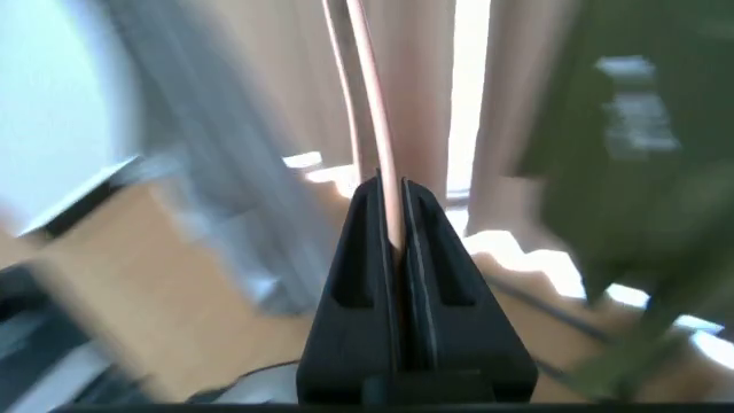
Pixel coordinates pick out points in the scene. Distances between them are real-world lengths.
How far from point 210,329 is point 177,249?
37.7cm

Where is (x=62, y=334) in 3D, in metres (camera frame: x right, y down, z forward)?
(-0.363, 0.151, 0.439)

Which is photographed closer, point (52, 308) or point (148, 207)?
point (52, 308)

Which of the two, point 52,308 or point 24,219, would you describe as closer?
point 52,308

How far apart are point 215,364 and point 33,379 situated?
73.0 centimetres

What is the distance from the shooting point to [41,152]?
1.37 meters

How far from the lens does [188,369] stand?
1.09 m

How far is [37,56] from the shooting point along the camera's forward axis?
1.24 metres

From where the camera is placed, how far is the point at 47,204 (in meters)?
1.46

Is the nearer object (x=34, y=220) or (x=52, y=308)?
(x=52, y=308)

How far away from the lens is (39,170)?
54.61 inches

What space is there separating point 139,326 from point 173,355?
18.5 cm

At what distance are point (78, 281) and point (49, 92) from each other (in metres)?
0.69

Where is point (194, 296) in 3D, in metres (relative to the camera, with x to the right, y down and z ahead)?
(-0.571, 0.295, 1.237)

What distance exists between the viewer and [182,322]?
1.19 metres

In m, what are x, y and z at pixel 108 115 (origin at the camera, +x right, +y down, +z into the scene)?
(-1.045, -0.379, 1.496)

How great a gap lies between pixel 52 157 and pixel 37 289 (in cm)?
123.6

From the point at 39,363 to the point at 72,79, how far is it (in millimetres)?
1336

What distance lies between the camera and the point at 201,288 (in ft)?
4.10

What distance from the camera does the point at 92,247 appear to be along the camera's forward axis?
1449mm

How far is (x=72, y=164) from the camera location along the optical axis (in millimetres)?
1465
